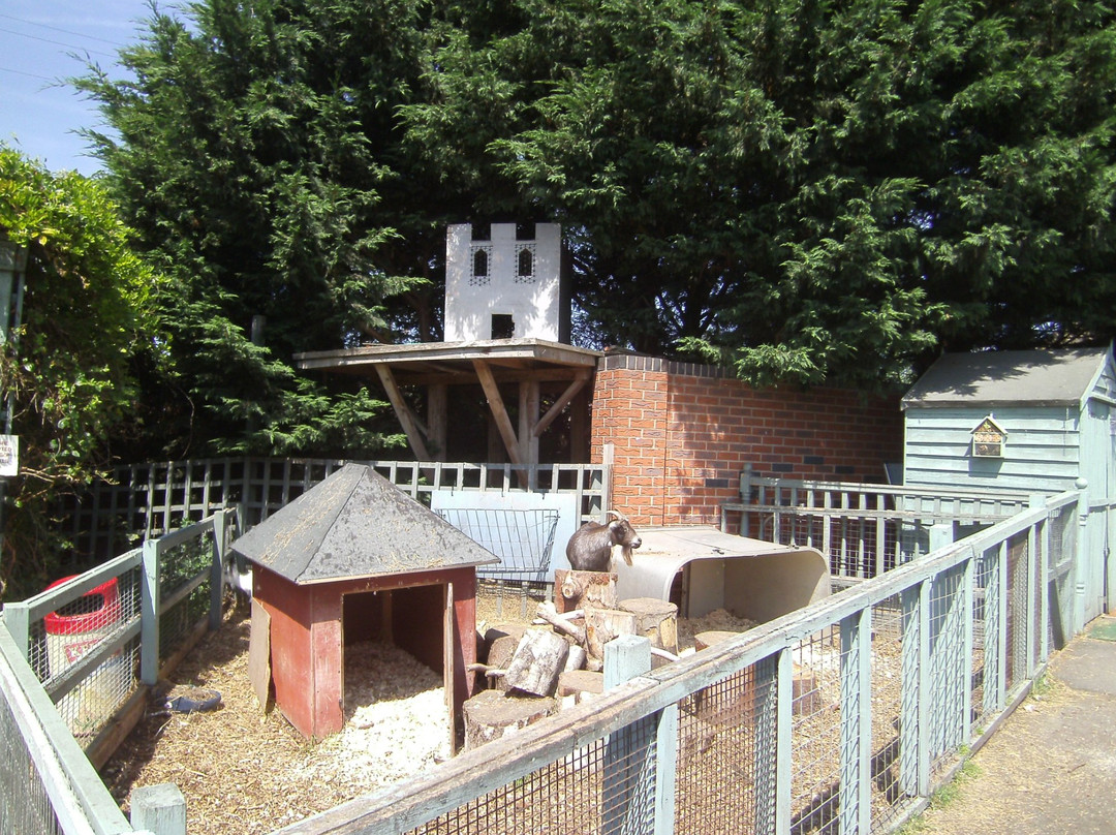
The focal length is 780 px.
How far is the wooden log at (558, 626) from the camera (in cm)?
528.5
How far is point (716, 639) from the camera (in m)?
5.729
